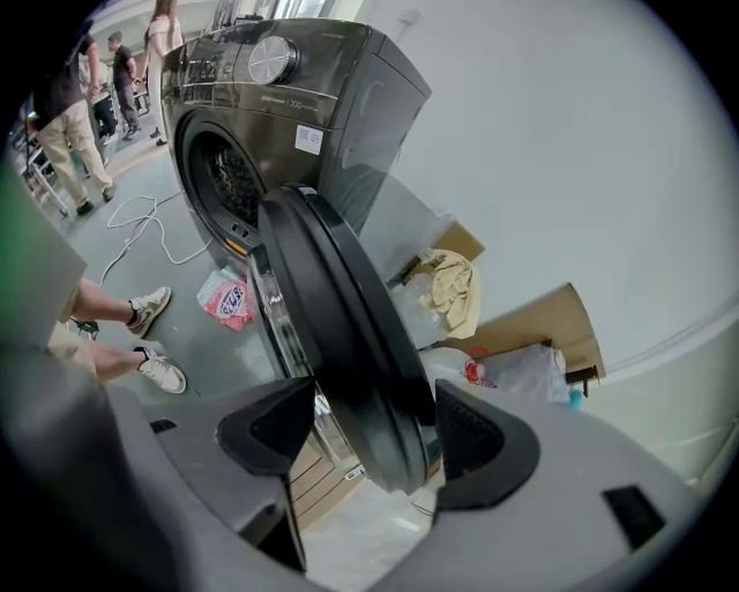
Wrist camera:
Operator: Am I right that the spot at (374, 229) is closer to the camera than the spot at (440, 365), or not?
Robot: no
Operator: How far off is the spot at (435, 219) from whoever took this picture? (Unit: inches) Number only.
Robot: 25.3
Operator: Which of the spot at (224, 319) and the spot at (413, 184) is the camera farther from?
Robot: spot at (413, 184)
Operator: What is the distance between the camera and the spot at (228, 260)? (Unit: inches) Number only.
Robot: 25.9
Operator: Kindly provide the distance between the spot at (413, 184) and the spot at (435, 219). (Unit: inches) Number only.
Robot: 13.0
